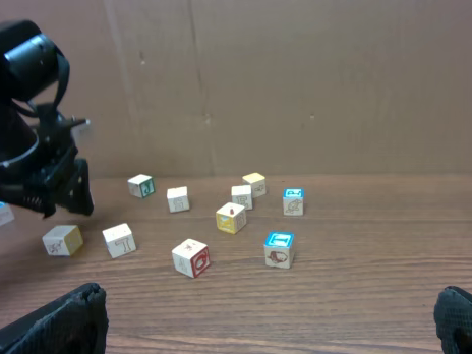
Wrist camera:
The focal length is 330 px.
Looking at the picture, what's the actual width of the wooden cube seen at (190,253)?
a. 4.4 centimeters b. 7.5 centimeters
a
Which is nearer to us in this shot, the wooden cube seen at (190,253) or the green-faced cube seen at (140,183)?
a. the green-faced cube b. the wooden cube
b
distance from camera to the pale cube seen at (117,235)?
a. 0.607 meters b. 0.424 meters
b
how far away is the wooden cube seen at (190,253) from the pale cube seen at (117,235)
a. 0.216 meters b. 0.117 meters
b
